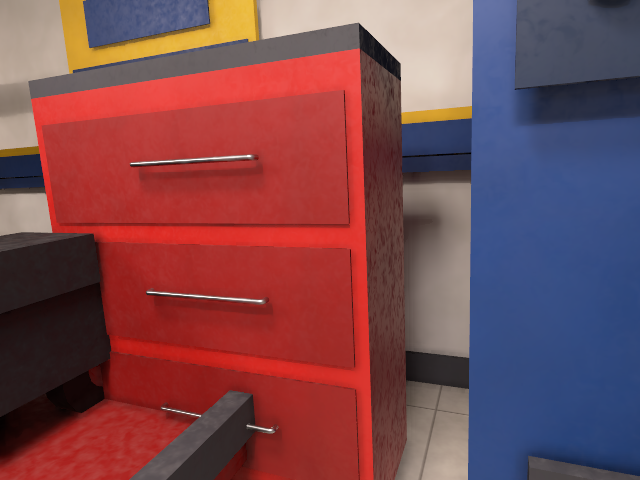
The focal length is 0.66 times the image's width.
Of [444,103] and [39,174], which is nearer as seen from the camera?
[444,103]

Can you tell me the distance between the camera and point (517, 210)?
3.000ft

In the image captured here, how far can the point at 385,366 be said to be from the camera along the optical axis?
161.9cm

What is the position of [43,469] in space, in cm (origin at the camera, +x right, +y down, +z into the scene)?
(-94.4, 78.3, 146.6)

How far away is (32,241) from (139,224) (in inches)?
14.82

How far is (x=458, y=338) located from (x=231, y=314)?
1491 millimetres

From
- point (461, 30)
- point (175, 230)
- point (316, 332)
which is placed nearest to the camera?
point (316, 332)

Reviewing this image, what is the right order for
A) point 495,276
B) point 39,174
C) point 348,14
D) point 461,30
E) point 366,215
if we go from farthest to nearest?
point 39,174, point 348,14, point 461,30, point 366,215, point 495,276

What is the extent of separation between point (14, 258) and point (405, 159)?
1.821 metres

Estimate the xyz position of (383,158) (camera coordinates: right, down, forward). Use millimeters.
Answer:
(226, -290, 1529)

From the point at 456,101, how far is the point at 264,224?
4.585ft

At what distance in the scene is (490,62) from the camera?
88.3cm

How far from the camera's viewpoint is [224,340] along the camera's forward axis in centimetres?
160.1

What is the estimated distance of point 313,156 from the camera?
134.0cm

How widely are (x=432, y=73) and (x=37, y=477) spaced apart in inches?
95.87

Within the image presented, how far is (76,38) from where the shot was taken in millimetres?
3029

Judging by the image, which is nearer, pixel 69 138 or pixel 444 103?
pixel 69 138

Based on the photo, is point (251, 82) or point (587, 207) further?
point (251, 82)

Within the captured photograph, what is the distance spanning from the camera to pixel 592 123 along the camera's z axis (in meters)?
0.837

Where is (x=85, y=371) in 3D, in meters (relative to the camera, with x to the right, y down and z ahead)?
(-0.947, 0.531, 1.735)

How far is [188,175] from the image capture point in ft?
5.011

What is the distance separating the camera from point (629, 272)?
859 millimetres

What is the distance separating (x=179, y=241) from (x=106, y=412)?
0.828 m
